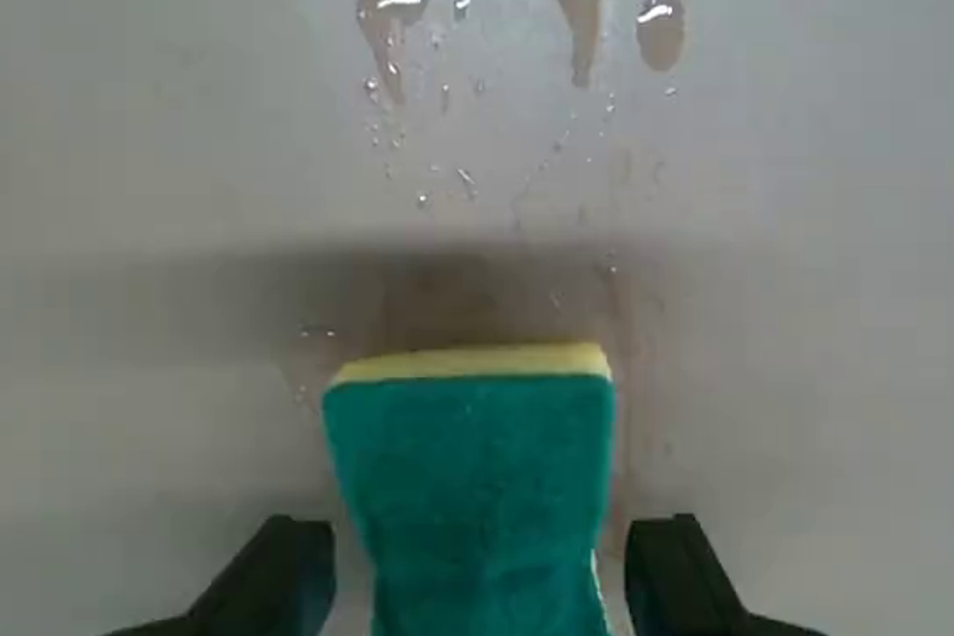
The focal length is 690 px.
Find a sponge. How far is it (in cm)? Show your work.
Pixel: (474, 450)
Edges: (363, 543), (594, 537)
Size in pixels = sqrt((594 - 363)^2 + (543 - 537)^2) = 231 px
Actual size: about 5.3 cm
Distance = focal length * actual size / size in pixels = 690 * 5.3 / 231 = 15.8 cm
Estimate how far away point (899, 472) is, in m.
0.198
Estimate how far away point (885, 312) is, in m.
0.186
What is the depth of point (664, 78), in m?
0.168
